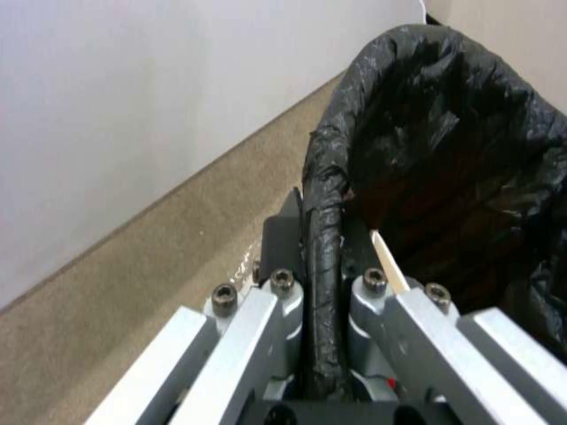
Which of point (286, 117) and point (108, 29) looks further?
point (286, 117)

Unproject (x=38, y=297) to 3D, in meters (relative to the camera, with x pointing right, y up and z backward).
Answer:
(-0.401, -0.105, -0.465)

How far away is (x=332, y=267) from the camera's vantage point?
100 mm

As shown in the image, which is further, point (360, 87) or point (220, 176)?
point (220, 176)

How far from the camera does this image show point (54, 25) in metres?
0.300

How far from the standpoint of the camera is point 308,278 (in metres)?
0.101

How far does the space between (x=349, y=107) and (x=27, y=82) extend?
0.361 metres

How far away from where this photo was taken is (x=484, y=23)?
1.130m

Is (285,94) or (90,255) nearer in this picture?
(90,255)

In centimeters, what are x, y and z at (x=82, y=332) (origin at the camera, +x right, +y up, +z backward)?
(-32.3, -14.4, -45.7)

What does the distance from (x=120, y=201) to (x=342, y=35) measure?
0.651 metres

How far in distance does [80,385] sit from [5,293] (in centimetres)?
15.7

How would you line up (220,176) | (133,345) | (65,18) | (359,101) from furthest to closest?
(220,176) > (133,345) > (65,18) > (359,101)

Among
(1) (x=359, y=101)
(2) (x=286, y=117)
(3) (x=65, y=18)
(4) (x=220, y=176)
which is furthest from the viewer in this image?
(2) (x=286, y=117)

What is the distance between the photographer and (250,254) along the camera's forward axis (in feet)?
1.917

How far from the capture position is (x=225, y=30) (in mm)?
479

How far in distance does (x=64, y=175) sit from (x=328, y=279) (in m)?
0.443

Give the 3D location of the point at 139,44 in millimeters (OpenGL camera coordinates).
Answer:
(-192, 166, -379)

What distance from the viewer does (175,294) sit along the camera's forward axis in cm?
51.2

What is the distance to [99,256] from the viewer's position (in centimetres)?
51.4

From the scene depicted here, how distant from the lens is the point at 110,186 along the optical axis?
469 millimetres

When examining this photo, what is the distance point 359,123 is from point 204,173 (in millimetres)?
546

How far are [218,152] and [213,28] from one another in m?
0.227
